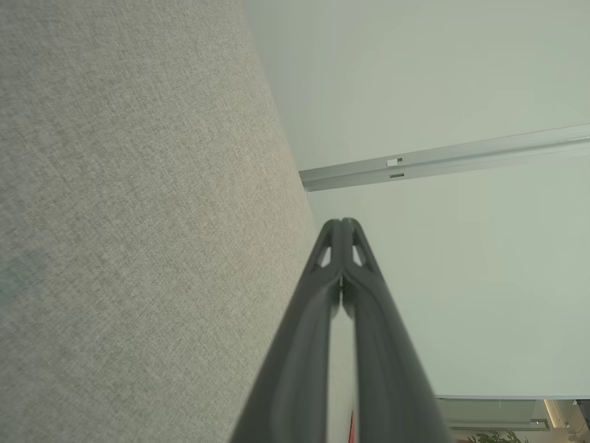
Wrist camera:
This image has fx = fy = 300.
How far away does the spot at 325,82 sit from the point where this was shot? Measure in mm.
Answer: ~588 millimeters
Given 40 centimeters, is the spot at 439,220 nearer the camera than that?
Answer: No
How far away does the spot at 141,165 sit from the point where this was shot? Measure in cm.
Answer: ~17.5 centimeters
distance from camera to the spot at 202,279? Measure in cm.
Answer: ~21.2 centimeters
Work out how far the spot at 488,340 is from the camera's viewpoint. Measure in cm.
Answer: ~86.4 centimeters
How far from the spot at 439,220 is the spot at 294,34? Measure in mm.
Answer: ~520 millimeters
